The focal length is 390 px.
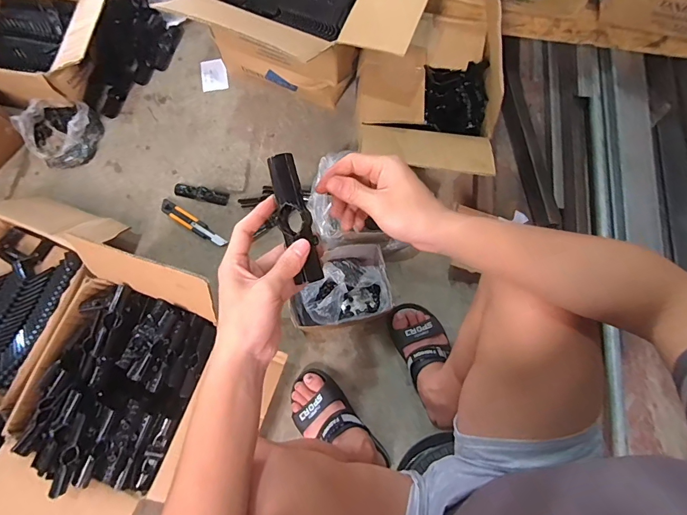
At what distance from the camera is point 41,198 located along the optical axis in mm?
947

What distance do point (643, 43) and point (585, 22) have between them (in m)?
0.141

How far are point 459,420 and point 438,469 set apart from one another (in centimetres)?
7.7

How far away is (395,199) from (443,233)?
59mm

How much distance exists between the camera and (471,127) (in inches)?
33.10

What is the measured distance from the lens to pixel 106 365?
69.5cm

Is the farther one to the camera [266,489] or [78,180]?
[78,180]

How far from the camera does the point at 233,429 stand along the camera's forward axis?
349 millimetres

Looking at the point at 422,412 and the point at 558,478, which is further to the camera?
the point at 422,412

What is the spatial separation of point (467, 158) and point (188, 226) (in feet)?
2.076

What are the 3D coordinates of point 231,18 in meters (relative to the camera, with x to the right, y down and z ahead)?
(-0.196, -0.417, 0.682)

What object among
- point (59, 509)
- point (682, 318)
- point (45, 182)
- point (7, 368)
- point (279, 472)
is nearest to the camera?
point (682, 318)

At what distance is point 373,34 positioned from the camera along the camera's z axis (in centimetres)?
74.4

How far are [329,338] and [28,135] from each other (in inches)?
35.38

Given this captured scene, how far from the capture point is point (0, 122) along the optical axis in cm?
92.8

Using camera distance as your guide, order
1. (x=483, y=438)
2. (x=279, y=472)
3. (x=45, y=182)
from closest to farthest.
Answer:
(x=279, y=472) → (x=483, y=438) → (x=45, y=182)

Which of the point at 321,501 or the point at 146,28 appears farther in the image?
the point at 146,28

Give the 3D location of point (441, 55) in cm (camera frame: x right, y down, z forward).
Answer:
(22.2, -45.7, 88.5)

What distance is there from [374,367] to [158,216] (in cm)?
60.9

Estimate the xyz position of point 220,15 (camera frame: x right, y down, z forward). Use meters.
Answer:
(-0.216, -0.424, 0.685)

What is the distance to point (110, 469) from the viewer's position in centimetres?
63.9

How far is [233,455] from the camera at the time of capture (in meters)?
0.347

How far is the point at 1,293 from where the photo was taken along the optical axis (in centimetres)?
81.9
